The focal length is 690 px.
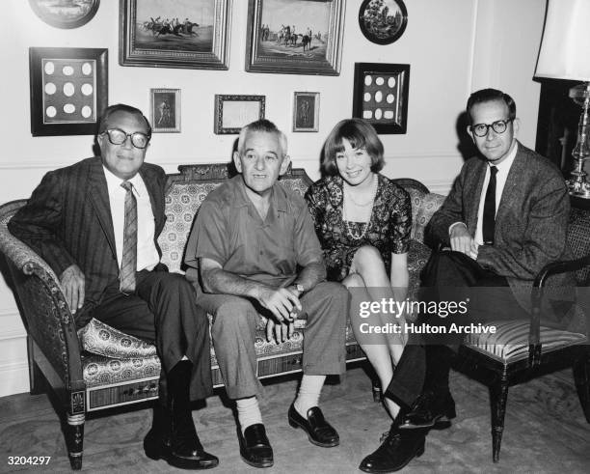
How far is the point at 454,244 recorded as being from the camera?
138 inches

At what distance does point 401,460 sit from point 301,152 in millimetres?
2059

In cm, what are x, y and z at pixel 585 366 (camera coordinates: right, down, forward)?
(147, 65, 349)

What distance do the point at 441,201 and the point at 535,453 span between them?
159 centimetres

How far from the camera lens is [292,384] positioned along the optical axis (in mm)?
3861

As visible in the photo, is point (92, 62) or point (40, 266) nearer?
point (40, 266)

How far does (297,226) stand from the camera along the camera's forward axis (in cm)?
342

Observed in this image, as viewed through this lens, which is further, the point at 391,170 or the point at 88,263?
the point at 391,170

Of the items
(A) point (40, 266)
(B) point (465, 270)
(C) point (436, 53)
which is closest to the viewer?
(A) point (40, 266)

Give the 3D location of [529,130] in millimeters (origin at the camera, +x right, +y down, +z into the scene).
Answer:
(1754, -792, 5148)

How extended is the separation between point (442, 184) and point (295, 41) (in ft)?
5.16

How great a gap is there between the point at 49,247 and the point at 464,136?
10.2 ft

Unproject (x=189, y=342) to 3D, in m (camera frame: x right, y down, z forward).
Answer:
(-0.45, 0.45, 2.96)

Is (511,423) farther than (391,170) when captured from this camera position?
No

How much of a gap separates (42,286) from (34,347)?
794 millimetres

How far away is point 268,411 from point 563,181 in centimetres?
186

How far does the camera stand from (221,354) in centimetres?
300

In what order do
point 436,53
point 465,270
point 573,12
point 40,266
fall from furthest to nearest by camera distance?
point 436,53
point 573,12
point 465,270
point 40,266

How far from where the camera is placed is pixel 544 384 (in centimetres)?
395

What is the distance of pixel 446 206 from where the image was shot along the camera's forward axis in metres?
3.89

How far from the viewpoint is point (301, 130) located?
14.1 feet

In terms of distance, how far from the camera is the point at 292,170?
4.09m

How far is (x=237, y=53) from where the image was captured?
399 centimetres
